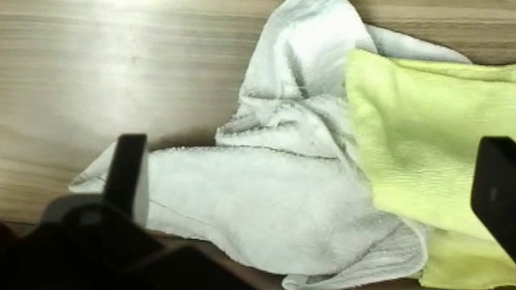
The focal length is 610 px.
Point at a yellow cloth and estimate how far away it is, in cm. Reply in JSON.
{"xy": [430, 105], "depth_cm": 39.9}
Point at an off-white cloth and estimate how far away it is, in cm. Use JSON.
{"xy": [264, 192], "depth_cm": 42.4}
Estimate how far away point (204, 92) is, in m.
0.465
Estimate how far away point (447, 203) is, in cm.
34.2
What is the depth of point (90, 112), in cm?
48.8
